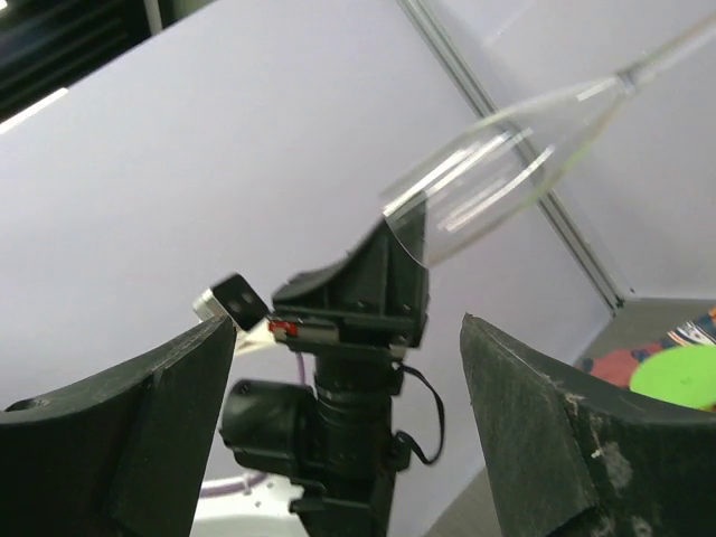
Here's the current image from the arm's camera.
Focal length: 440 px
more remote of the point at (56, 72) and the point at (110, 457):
point at (56, 72)
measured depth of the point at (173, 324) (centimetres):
70.9
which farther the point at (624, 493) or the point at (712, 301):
point at (712, 301)
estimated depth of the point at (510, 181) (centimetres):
21.3
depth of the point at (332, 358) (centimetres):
29.1
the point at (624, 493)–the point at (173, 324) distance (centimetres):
72.7
